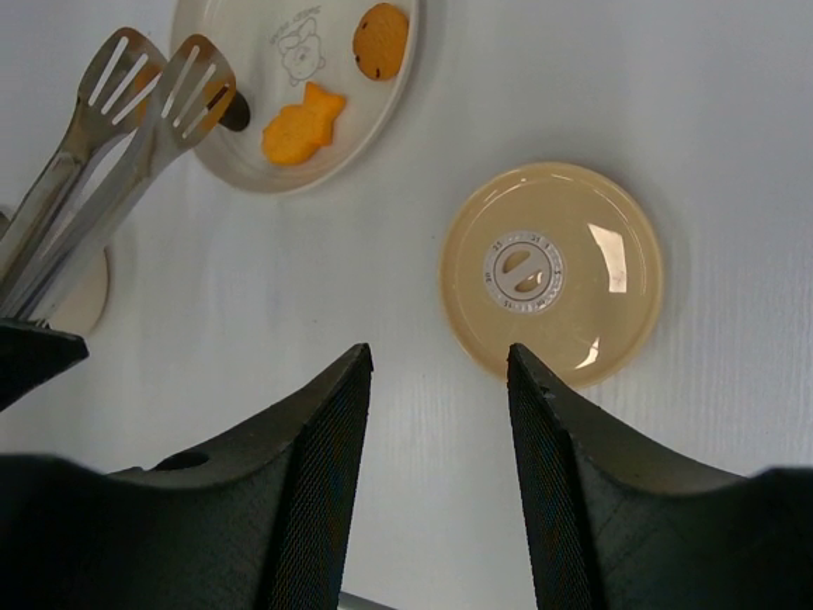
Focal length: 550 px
From the wrist camera, does the food at (382, 33) show up left or right of the gripper?

left

can u tell if the tan lid at (551, 266) is left or right of gripper

right

How far is the fingertip position from the plate at (282, 2)?

31.2 centimeters

how far ahead of the gripper tips is the tan lid at (551, 266) along its axis

10.1 centimeters

if the hand moves 10 centimeters straight ahead, does it still fall short of the food at (382, 33)
(Y/N)

Y

